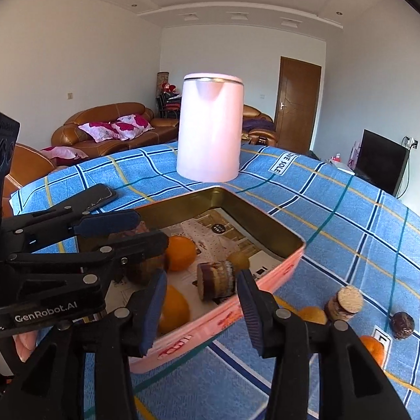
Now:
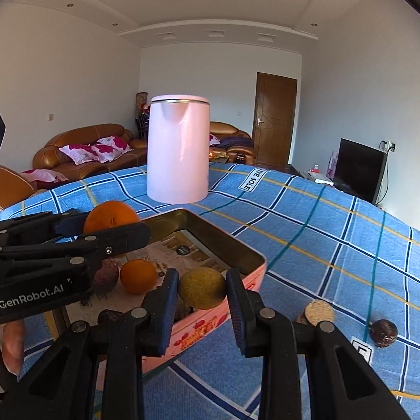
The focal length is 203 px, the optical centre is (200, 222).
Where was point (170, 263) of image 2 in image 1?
[206, 241]
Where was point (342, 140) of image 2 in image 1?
[365, 131]
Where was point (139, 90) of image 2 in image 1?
[160, 70]
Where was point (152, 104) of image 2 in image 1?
[185, 82]
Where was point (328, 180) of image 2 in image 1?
[349, 170]
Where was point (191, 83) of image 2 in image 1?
[213, 64]
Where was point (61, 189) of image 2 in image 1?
[88, 164]
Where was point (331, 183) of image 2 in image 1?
[353, 173]
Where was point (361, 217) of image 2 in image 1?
[386, 210]
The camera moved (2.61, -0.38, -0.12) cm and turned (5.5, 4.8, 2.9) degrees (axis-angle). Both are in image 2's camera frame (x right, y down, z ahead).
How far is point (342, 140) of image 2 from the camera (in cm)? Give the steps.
In image 1: (365, 131)
Lens distortion: too large to triangulate
Estimated depth ≈ 157.1 cm
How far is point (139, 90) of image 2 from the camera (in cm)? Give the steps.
In image 1: (160, 70)
Lens distortion: too large to triangulate
Estimated depth ≈ 374.1 cm
